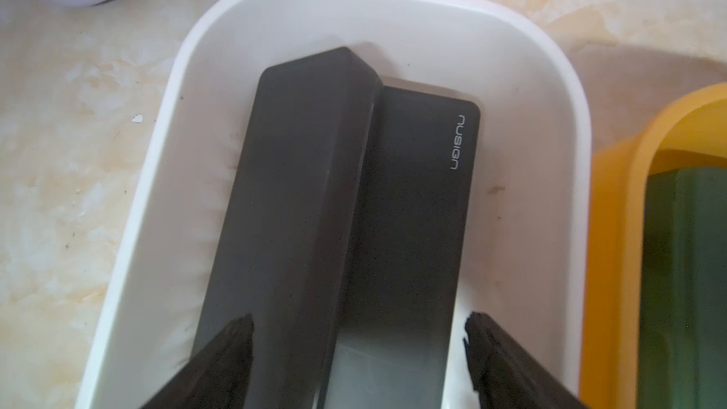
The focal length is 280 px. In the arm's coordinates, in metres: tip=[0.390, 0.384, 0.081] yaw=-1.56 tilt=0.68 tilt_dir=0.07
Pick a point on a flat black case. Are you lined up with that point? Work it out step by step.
Flat black case: pixel (419, 217)
Where the gripper would land if lowered vertically: (361, 315)
Offset right in the picture ≈ 0.028 m
Offset up in the picture ≈ 0.042 m
Picture right, in the arm's axes = (cos(yaw), sin(yaw)) = (cos(-1.56), sin(-1.56)) = (0.011, -1.000)
Picture up, in the arm's axes = (-sin(yaw), cos(yaw)) = (1.000, 0.011)
Move = offset right * picture right + offset up * picture up = 0.028 * (0.011, -1.000) + 0.042 * (1.000, 0.011) = (0.042, -0.028) m
New position = tip + move = (0.390, 0.384) + (0.042, -0.028) = (0.432, 0.356) m
Distance to move = sqrt(0.042^2 + (-0.028)^2) = 0.050 m
Lined up (within 0.02 m)? 0.050 >= 0.02, so no
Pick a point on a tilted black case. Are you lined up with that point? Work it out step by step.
Tilted black case: pixel (301, 194)
Where the gripper would land if lowered vertically: (361, 315)
Offset right in the picture ≈ -0.023 m
Offset up in the picture ≈ 0.048 m
Picture right, in the arm's axes = (cos(yaw), sin(yaw)) = (cos(-1.56), sin(-1.56)) = (0.011, -1.000)
Picture up, in the arm's axes = (-sin(yaw), cos(yaw)) = (1.000, 0.011)
Move = offset right * picture right + offset up * picture up = -0.023 * (0.011, -1.000) + 0.048 * (1.000, 0.011) = (0.048, 0.024) m
New position = tip + move = (0.390, 0.384) + (0.048, 0.024) = (0.438, 0.408) m
Distance to move = sqrt(0.048^2 + 0.024^2) = 0.054 m
Lined up (within 0.02 m)? 0.054 >= 0.02, so no
